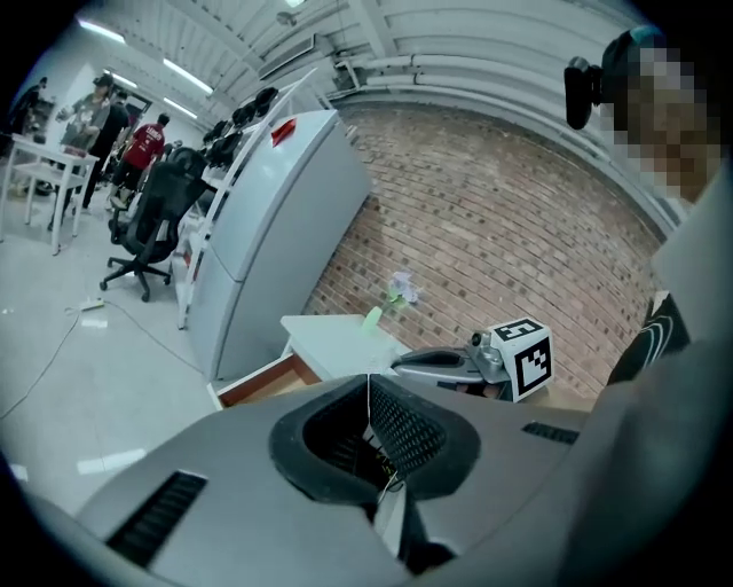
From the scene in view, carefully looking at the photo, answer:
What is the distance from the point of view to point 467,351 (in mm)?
216

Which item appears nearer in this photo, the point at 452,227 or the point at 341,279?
the point at 452,227

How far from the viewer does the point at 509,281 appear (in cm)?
78.5

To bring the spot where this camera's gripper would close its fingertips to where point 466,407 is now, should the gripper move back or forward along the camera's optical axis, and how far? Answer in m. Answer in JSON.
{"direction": "back", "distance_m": 0.050}

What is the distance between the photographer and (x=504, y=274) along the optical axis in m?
0.80

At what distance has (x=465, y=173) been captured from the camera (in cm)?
90.6

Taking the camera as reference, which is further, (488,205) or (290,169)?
(488,205)

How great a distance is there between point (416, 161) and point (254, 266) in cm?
123.2

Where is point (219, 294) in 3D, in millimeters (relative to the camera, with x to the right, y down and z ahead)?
(-727, 10, 696)

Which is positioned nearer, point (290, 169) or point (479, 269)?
point (290, 169)

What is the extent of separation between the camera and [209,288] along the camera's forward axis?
0.76 meters

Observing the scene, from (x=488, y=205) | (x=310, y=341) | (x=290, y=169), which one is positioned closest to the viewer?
(x=310, y=341)

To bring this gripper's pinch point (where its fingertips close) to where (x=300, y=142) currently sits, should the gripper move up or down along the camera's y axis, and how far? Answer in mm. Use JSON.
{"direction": "up", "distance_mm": 696}

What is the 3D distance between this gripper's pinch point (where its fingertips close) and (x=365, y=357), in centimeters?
52.8

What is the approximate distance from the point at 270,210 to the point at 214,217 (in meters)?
0.70

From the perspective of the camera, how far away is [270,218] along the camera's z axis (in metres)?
0.65

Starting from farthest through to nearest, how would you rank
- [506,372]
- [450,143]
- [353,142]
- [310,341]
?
[353,142] → [450,143] → [310,341] → [506,372]

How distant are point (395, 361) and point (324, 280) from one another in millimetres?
1073

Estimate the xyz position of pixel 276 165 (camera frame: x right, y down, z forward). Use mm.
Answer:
(-409, -568, 623)

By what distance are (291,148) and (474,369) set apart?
960 mm

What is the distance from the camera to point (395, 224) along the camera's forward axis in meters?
1.06

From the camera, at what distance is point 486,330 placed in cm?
21.1

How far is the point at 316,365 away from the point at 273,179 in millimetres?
767

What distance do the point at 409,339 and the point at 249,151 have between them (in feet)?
4.95

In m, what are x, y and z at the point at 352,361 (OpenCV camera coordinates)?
(-0.049, 0.220, 0.523)

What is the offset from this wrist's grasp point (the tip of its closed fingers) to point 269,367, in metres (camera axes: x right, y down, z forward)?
(-0.337, 0.200, 0.399)

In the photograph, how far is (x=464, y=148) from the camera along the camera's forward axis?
0.91 meters
